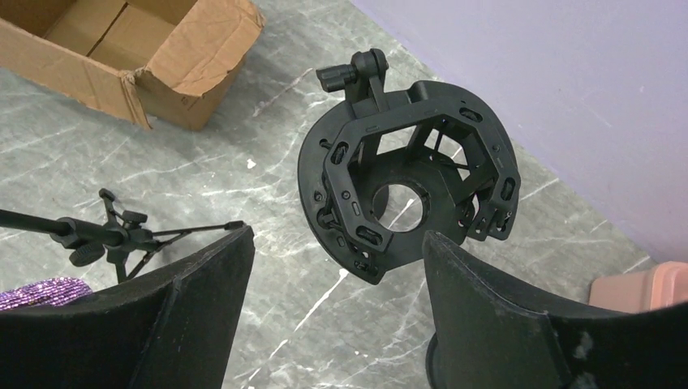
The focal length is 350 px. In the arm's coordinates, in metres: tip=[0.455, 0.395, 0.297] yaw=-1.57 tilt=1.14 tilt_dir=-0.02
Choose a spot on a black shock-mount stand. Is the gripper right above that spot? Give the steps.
Black shock-mount stand: at (118, 238)
Going straight down, the gripper lands at: (336, 240)
Error right in the picture ≈ -0.189 m
Error up in the picture ≈ 0.019 m
Picture right, in the arm's axes = (cos(yaw), sin(yaw)) = (cos(-1.57), sin(-1.57)) = (0.001, -1.000)
Picture up, in the arm's axes = (-sin(yaw), cos(yaw)) = (1.000, 0.001)
Move = error right × picture right + error up × picture up = -0.189 × (0.001, -1.000) + 0.019 × (1.000, 0.001) = (0.019, 0.189) m
New position = tip + move = (0.455, 0.395) + (0.019, 0.189) = (0.474, 0.584) m
Length of the move = √(0.019² + 0.189²) = 0.190 m
Lined up (within 0.02 m)? 0.190 ≥ 0.02, so no
